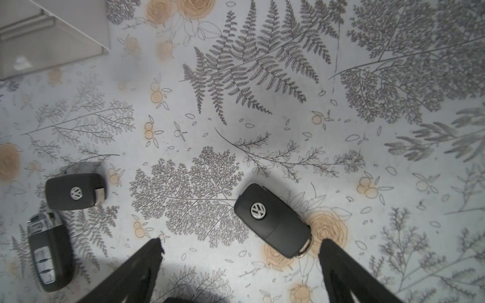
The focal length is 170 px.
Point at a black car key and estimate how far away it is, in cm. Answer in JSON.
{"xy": [275, 222], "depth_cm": 13.9}
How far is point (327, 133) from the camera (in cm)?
14.8
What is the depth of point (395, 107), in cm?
13.9
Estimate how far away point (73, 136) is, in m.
0.192
